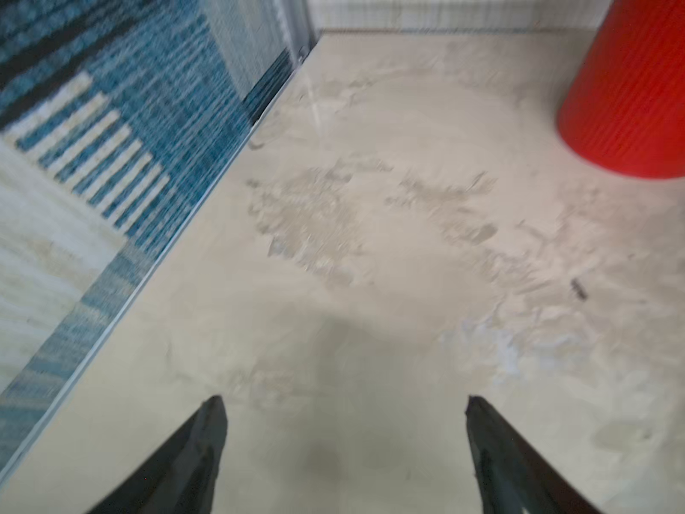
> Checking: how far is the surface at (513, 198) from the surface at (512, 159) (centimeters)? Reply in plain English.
4.2cm
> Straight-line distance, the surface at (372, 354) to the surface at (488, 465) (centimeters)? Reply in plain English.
Close to 9.2cm.
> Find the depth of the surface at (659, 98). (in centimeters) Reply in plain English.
Roughly 16.6cm from the viewpoint.
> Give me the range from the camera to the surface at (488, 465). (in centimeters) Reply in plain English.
That's 8.5cm.
